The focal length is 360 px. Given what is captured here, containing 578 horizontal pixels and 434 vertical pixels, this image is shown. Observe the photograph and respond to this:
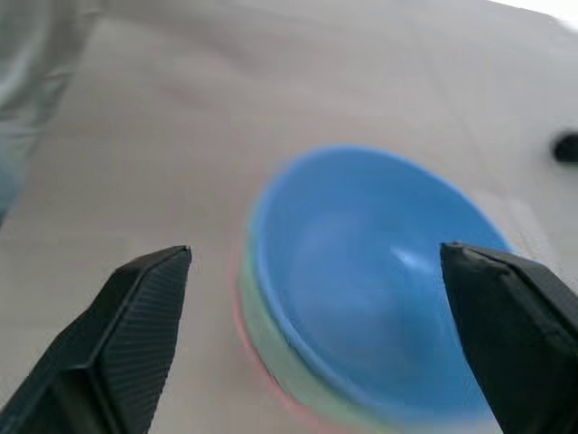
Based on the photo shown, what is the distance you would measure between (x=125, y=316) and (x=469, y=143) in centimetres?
38.5

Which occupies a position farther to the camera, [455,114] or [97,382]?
[455,114]

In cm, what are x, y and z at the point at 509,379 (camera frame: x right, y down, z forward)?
(4.4, 3.2, 6.8)

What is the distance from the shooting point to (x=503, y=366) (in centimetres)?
7.0

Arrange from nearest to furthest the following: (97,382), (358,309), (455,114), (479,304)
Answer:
(97,382) → (479,304) → (358,309) → (455,114)

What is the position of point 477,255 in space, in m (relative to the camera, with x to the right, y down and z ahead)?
(0.046, 0.009, 0.085)

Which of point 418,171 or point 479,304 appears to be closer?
point 479,304

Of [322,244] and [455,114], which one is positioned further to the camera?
[455,114]

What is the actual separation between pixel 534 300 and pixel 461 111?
38.9 centimetres

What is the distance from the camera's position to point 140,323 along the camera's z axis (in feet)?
0.224

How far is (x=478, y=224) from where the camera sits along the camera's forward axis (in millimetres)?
191

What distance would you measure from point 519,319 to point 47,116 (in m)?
0.324

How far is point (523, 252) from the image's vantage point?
0.960ft

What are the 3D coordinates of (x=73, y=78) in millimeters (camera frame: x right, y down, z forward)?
(-182, -120, 305)

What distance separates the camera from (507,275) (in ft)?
0.238

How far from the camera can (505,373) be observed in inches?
2.75

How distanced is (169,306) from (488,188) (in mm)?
333

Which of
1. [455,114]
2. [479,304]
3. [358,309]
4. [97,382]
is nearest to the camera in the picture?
[97,382]

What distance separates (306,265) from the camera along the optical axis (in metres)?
0.190

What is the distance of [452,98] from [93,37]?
15.27 inches

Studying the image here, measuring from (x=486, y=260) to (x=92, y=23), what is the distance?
0.410 m

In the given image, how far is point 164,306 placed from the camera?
81mm

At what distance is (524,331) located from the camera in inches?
2.54
